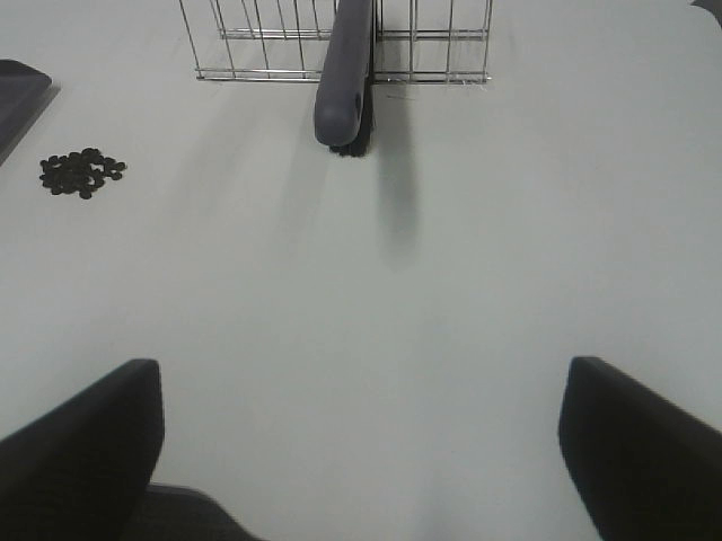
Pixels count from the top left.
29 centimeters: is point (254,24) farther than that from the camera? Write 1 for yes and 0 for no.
1
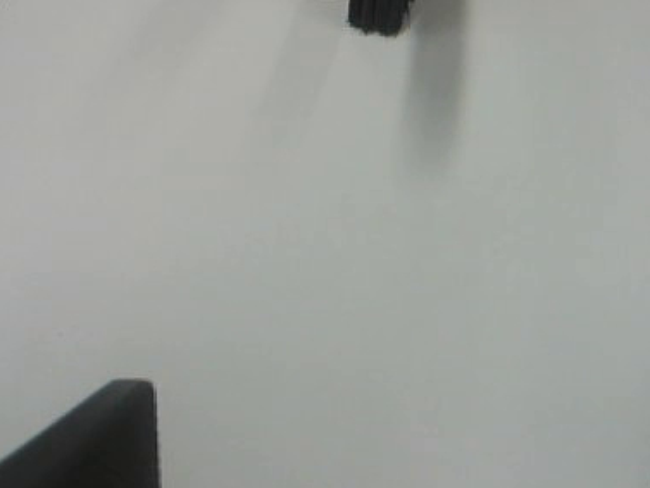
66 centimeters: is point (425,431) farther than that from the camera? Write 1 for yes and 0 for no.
0
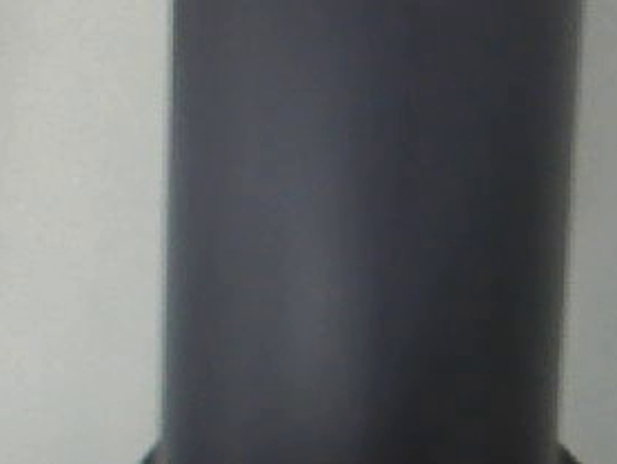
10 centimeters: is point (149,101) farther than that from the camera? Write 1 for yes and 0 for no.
1
